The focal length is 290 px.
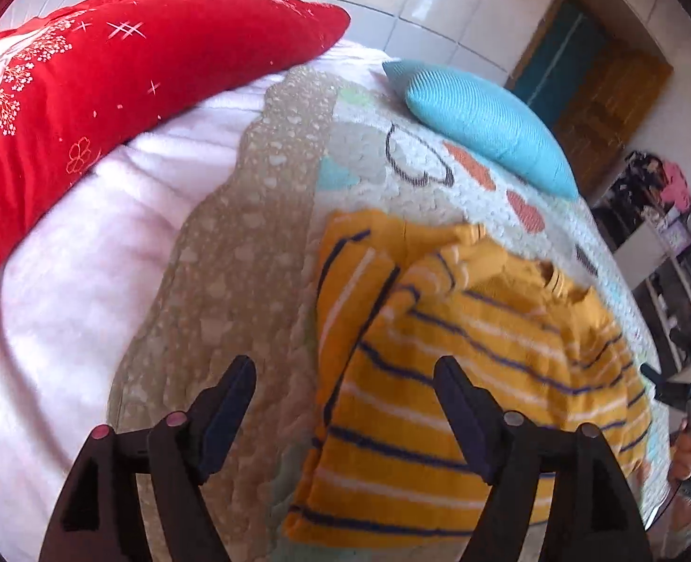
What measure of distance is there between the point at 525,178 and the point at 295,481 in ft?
1.999

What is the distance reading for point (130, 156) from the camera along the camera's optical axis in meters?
0.212

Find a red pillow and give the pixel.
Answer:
[88,83]

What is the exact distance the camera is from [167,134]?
0.824 ft

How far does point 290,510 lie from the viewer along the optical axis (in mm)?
108

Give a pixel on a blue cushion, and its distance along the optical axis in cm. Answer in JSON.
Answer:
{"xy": [482, 115], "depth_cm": 38.4}

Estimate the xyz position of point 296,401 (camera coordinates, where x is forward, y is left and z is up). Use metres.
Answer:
(0.150, 0.027, -0.067)

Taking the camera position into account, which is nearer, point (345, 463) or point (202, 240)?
point (345, 463)

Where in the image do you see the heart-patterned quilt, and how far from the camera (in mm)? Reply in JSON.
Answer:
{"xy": [254, 268], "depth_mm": 185}

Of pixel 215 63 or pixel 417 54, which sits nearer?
pixel 215 63

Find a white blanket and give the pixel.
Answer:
[65,258]

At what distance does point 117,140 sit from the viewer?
0.192 m

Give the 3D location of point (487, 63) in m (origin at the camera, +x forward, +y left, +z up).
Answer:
(1.351, -0.940, 1.437)

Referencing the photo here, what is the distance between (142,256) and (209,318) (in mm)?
78

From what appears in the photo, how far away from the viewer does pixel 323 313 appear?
16.3 cm

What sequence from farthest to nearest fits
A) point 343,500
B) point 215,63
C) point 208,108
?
point 208,108 → point 215,63 → point 343,500

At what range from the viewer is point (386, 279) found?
0.594ft

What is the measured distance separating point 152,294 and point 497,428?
0.638 feet

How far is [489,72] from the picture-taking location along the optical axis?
4.588 feet

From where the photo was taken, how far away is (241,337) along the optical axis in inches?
6.20

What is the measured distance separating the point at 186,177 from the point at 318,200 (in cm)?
12.4
